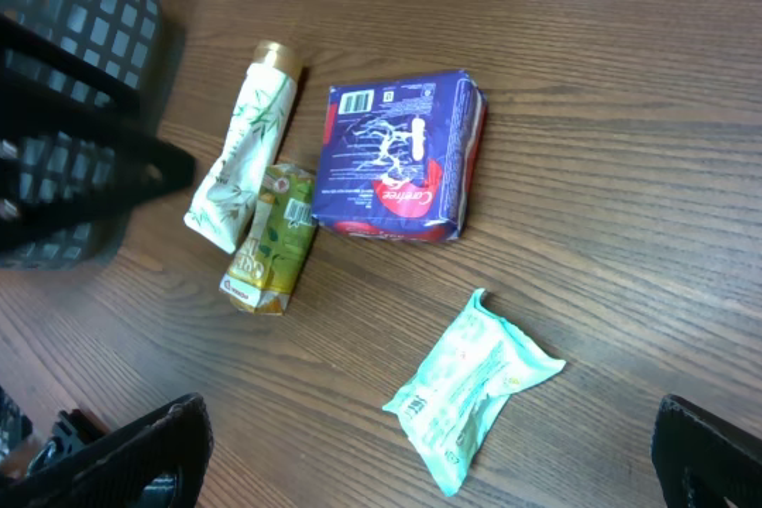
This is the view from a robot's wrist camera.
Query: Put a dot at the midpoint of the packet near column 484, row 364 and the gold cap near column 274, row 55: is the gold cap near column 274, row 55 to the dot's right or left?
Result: left
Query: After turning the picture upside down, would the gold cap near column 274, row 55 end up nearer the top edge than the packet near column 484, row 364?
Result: no
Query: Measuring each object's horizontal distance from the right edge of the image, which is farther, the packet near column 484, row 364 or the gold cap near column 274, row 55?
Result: the gold cap
